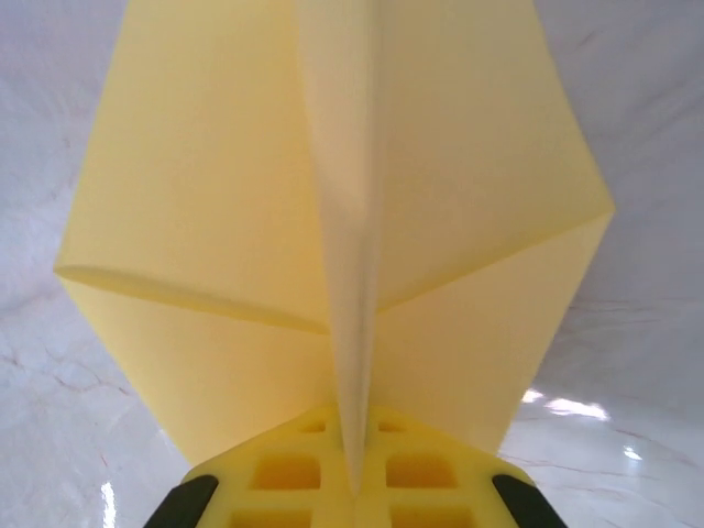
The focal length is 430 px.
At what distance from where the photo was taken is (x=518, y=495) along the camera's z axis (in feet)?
0.187

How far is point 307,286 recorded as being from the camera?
8.7 centimetres

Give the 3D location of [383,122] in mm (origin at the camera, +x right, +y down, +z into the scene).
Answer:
(7, -28, 83)

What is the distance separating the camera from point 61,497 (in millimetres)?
172

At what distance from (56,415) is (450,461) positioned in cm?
15.8

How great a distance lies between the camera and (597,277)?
92 millimetres

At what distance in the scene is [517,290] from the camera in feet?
0.274

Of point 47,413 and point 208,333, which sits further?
point 47,413

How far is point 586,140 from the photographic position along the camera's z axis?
0.086 meters

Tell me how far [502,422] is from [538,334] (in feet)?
0.088

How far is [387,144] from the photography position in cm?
8.4

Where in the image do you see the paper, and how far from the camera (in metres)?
(330, 221), 0.087 metres

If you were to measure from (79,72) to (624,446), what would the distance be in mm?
170

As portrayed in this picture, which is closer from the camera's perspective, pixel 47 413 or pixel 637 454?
pixel 637 454

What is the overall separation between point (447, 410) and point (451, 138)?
5.7 cm

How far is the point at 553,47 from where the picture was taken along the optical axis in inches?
3.30

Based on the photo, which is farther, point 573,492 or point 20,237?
point 20,237

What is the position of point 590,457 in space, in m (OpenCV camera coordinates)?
(0.058, 0.045, 0.102)
